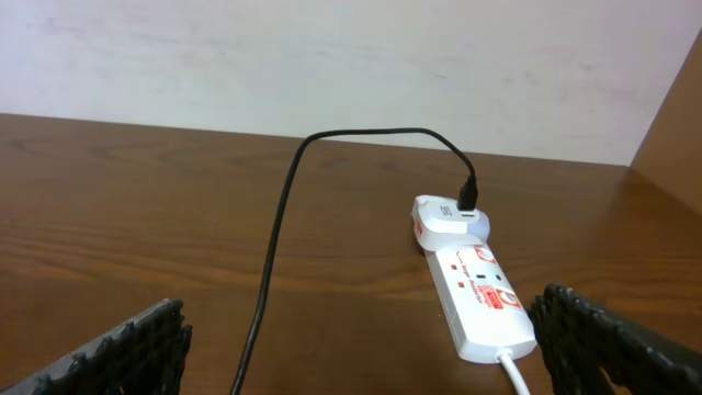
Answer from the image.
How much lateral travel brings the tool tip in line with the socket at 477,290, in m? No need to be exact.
0.11 m to the right
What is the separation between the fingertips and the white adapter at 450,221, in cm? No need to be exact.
~26 cm
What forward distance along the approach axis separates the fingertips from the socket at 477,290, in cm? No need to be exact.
~17 cm
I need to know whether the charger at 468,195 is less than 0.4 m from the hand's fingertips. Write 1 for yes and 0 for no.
1
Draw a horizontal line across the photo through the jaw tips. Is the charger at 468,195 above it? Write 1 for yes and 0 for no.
1
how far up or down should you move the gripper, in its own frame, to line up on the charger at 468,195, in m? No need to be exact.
0.07 m down
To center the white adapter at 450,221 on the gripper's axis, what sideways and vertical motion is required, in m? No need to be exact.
0.09 m to the right, 0.09 m down
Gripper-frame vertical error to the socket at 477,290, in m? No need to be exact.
0.13 m down
